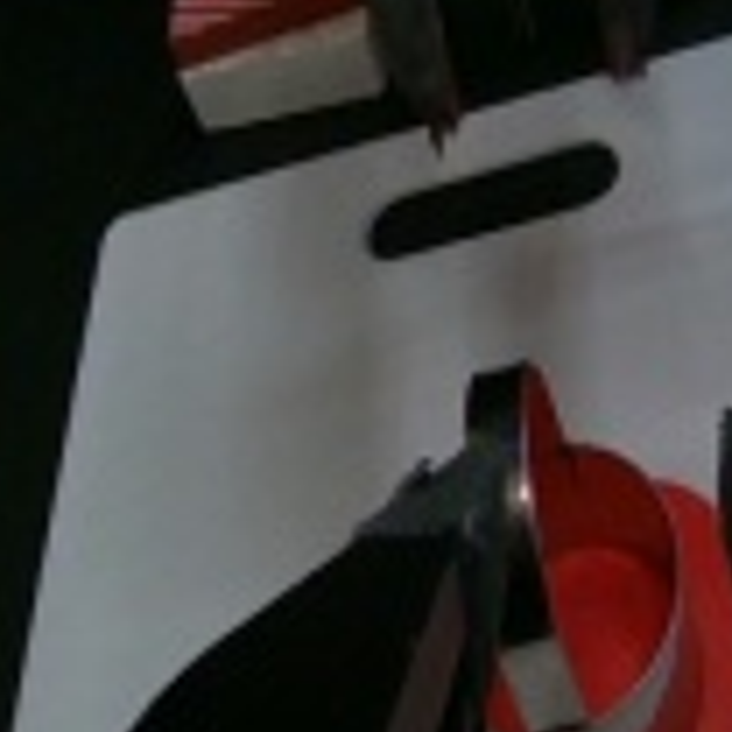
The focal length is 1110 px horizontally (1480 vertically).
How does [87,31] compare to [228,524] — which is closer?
[228,524]

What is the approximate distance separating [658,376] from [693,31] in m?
0.108

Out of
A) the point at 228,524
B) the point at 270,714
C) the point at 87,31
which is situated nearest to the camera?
the point at 270,714

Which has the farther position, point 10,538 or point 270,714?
point 10,538

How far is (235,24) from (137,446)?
4.64 inches

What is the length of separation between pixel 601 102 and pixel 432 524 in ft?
0.851

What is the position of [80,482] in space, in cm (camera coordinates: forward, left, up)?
(35.6, 8.5, -2.7)

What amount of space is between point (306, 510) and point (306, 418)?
0.025m

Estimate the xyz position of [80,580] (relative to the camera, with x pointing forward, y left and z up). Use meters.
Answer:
(0.337, 0.081, -0.047)

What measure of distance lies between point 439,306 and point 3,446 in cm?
14.7

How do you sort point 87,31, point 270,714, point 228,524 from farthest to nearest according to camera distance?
point 87,31, point 228,524, point 270,714

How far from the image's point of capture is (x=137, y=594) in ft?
1.068

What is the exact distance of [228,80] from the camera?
1.322ft

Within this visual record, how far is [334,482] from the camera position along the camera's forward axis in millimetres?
319

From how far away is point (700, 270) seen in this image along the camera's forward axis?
12.03 inches

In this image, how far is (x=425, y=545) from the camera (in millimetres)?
110

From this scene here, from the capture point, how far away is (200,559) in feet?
1.063

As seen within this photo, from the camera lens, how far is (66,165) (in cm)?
43.9

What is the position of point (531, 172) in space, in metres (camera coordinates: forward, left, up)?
(0.348, -0.053, 0.046)

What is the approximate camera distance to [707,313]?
298mm

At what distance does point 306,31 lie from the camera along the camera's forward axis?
39.2cm

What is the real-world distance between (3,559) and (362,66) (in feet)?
0.544
